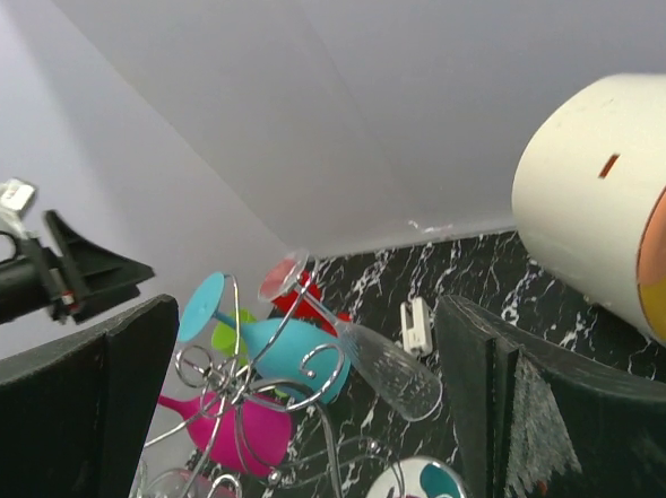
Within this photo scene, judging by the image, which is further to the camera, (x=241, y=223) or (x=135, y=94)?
(x=241, y=223)

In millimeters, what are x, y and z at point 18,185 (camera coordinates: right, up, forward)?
(-333, 67, 464)

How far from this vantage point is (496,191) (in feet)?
2.438

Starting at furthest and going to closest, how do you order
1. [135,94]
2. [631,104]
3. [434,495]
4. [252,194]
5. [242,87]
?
[252,194]
[135,94]
[242,87]
[434,495]
[631,104]

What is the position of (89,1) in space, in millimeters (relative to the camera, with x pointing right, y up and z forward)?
(-435, 443, 787)

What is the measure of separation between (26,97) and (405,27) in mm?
640

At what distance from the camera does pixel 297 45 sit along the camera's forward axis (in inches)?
27.30

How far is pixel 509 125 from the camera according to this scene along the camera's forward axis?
649mm

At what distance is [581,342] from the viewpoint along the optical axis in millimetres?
541

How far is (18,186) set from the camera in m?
0.463

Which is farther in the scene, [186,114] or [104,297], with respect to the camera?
[186,114]

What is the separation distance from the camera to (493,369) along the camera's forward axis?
101mm

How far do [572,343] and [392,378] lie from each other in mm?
262

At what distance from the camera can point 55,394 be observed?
0.257 ft

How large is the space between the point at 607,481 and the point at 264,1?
2.410 ft

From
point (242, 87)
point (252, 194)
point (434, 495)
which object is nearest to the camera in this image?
point (434, 495)

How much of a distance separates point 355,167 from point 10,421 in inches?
31.30

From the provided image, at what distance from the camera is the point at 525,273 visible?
667mm

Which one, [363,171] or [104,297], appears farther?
[363,171]

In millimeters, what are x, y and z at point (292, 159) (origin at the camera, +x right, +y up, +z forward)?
(-81, 178, 888)

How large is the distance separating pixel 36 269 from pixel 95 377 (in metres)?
0.419

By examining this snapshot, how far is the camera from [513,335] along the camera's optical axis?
0.338ft

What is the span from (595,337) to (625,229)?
23.3cm
